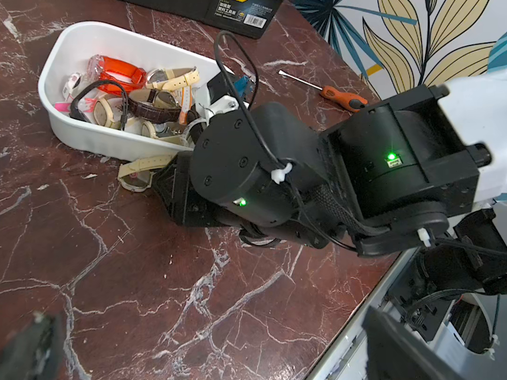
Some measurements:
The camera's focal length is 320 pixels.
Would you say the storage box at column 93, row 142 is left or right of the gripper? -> left
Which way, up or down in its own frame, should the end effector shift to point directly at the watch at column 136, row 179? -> down
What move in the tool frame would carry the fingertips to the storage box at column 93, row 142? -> 5.2 inches to the left, 2.5 inches down, 9.9 inches forward
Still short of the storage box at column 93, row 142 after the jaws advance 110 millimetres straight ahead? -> yes
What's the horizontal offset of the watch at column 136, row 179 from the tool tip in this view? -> 3.6 inches to the left
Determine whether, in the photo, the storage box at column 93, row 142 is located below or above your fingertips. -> above
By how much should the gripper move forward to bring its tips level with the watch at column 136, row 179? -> 10.4 inches
